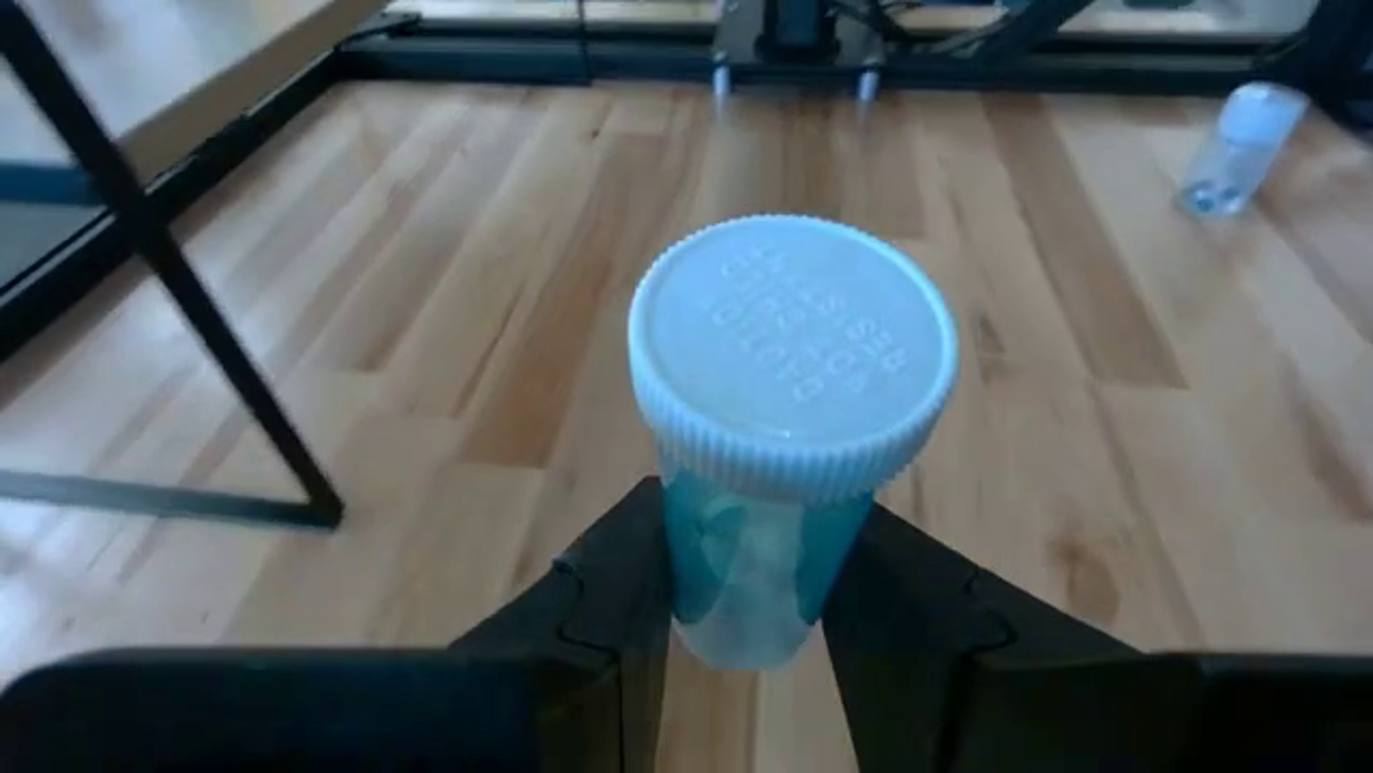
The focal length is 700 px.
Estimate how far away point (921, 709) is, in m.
0.07
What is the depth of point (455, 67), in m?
0.54
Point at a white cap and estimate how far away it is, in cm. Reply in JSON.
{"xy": [794, 333], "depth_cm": 6.1}
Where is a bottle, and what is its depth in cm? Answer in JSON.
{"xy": [1260, 114], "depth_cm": 34.9}
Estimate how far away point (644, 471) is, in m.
0.27
